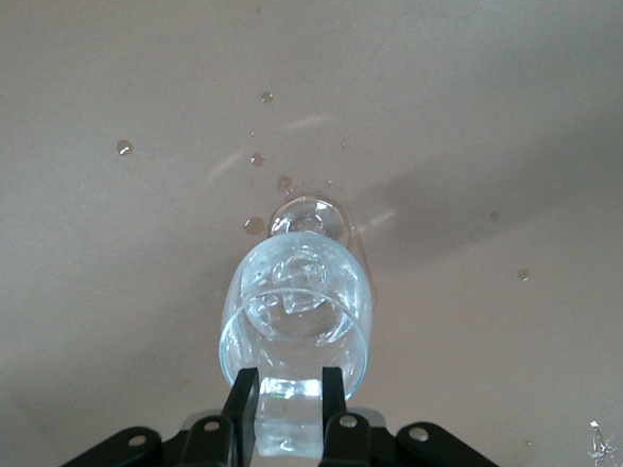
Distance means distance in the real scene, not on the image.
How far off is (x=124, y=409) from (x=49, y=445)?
0.329 feet

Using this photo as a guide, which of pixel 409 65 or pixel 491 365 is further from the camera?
pixel 491 365

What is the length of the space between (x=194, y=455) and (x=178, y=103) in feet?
0.98

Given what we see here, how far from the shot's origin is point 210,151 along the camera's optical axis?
1.135ft

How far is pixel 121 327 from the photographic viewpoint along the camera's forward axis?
1.288 ft

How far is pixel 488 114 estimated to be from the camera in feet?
1.08

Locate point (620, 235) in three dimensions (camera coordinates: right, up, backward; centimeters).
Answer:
(26.8, -0.1, -35.0)

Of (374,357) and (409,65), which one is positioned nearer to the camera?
(409,65)

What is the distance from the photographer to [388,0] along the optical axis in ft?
1.02

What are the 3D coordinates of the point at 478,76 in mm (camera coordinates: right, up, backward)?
(132, 124, -323)

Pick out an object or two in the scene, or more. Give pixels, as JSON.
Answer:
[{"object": "clear ice cube", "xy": [290, 413]}]

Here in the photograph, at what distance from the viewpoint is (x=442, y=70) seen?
1.060 ft

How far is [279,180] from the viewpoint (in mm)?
350

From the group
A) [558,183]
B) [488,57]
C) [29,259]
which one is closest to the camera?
[488,57]

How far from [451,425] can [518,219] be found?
8.51 inches

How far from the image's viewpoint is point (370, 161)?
13.52 inches

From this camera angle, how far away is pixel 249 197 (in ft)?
1.16

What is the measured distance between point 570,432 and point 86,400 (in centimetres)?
49.3
